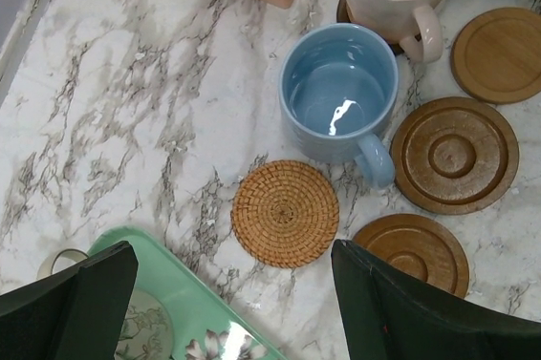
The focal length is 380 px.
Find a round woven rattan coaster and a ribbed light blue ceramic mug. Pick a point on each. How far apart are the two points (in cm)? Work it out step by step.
Round woven rattan coaster: at (284, 216), depth ≈ 37.3 cm
Ribbed light blue ceramic mug: at (339, 73), depth ≈ 34.8 cm
Difference in the image plane ≈ 14.3 cm
Depth difference = 37.3 - 34.8 = 2.5 cm
Straight-line distance = sqrt(difference in the image plane^2 + depth difference^2) = sqrt(14.3^2 + 2.5^2) = 14.5 cm
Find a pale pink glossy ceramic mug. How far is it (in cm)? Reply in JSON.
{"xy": [397, 2], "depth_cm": 27.9}
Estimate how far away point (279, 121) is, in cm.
38.5
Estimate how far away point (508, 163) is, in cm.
33.1
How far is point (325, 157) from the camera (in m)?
0.336
